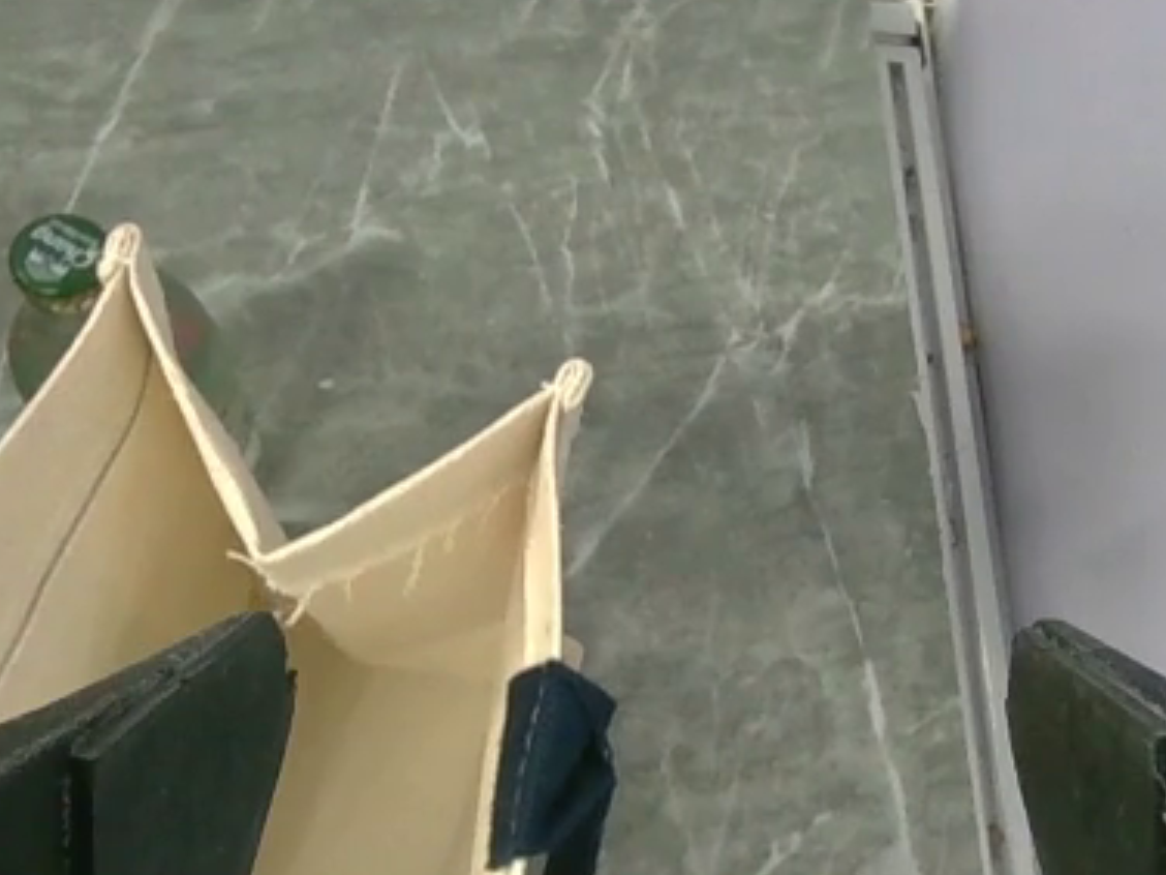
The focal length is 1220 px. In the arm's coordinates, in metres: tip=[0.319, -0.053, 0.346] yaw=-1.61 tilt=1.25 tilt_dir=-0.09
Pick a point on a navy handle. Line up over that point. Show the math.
Navy handle: at (556, 792)
Spot straight below the gripper: (601, 747)
Gap right in the picture ≈ -0.008 m
Gap up in the picture ≈ -0.008 m
Picture right, in the arm's axes = (cos(yaw), sin(yaw)) = (cos(-1.61), sin(-1.61)) = (-0.039, -0.999)
Picture up, in the arm's axes = (-sin(yaw), cos(yaw)) = (0.999, -0.039)
Move = gap right × picture right + gap up × picture up = -0.008 × (-0.039, -0.999) + (-0.008) × (0.999, -0.039) = (-0.008, 0.008) m
New position = tip + move = (0.319, -0.053) + (-0.008, 0.008) = (0.311, -0.045) m
Length of the move = √((-0.008)² + 0.008²) = 0.011 m
Lined up before moving (within 0.02 m)? 0.011 < 0.02, so yes
